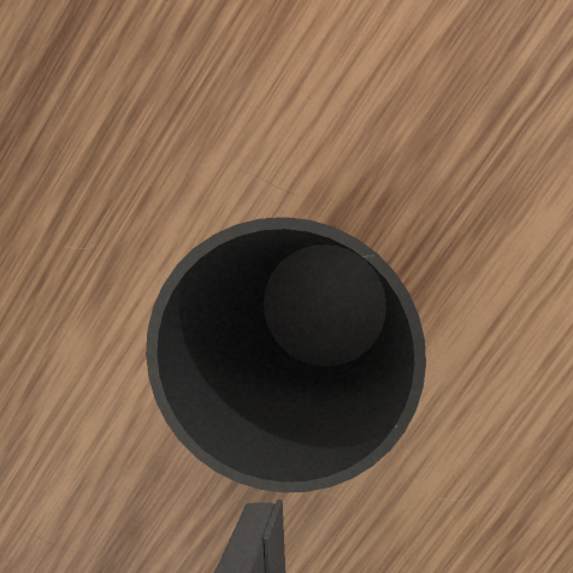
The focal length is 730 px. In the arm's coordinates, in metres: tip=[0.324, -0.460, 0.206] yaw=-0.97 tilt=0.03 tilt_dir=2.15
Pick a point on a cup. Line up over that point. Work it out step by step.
Cup: at (285, 354)
Going straight down, the gripper lands at: (437, 382)
Error right in the picture ~ -0.056 m
Error up in the picture ~ 0.013 m
Picture right, in the arm's axes = (cos(yaw), sin(yaw)) = (cos(-0.97), sin(-0.97)) = (0.565, -0.825)
Picture up, in the arm's axes = (-sin(yaw), cos(yaw)) = (0.825, 0.565)
Move = error right * picture right + error up * picture up = -0.056 * (0.565, -0.825) + 0.013 * (0.825, 0.565) = (-0.021, 0.054) m
Target = tip + move = (0.324, -0.460) + (-0.021, 0.054) = (0.303, -0.406) m
Distance to move = sqrt((-0.021)**2 + 0.054**2) = 0.058 m
Lined up already (within 0.02 m)? 0.058 >= 0.02, so no
